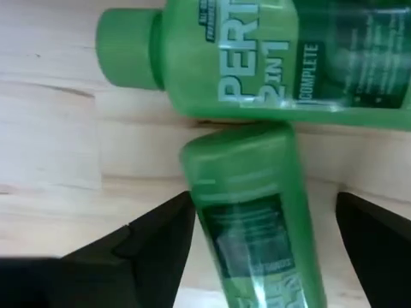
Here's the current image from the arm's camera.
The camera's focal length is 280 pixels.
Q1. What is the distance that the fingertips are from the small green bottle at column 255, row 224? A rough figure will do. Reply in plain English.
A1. About 2 cm straight-line.

